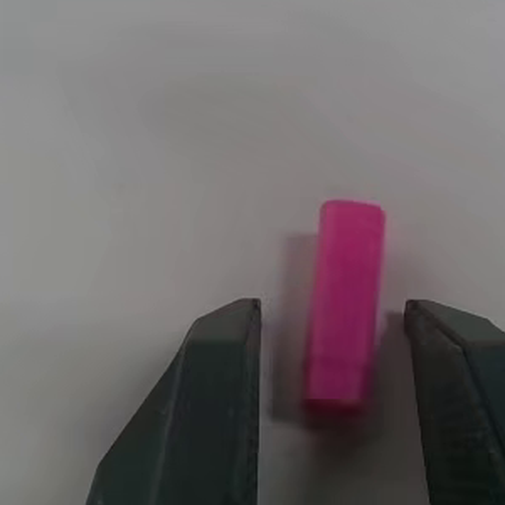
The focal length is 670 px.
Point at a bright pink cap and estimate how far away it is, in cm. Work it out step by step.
Pixel: (352, 226)
Opposite edges: (334, 412), (353, 203)
Size in the image = sqrt((353 - 334)^2 + (412 - 203)^2) = 210 px
Actual size: about 3.1 cm
Distance = focal length * actual size / size in the image = 670 * 3.1 / 210 = 9.9 cm
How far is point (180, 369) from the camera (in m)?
0.074
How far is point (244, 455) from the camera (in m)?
0.064
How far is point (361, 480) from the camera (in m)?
0.091
